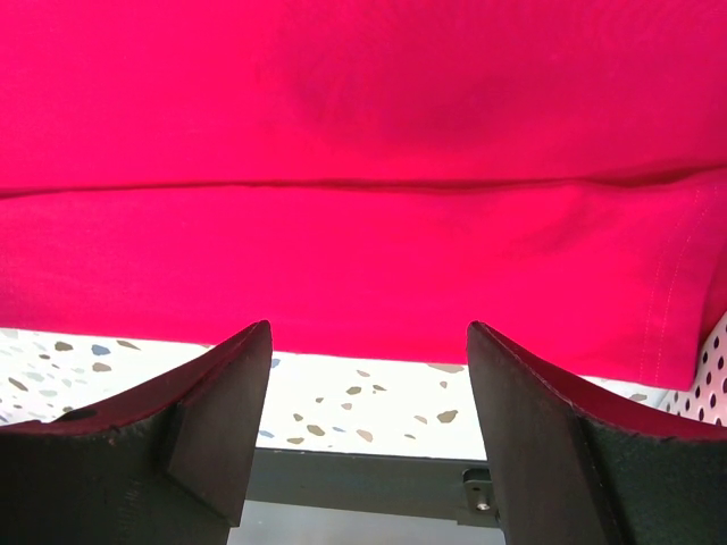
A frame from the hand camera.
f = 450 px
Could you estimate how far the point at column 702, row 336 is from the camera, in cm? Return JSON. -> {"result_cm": 21.5}
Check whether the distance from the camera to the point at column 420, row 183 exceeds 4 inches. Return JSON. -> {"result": true}
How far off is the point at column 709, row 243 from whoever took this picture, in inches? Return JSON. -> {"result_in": 7.2}
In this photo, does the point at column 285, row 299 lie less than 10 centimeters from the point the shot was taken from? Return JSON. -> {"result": false}
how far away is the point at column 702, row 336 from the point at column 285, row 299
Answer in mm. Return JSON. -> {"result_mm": 215}
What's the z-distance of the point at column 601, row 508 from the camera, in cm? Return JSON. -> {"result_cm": 6.4}
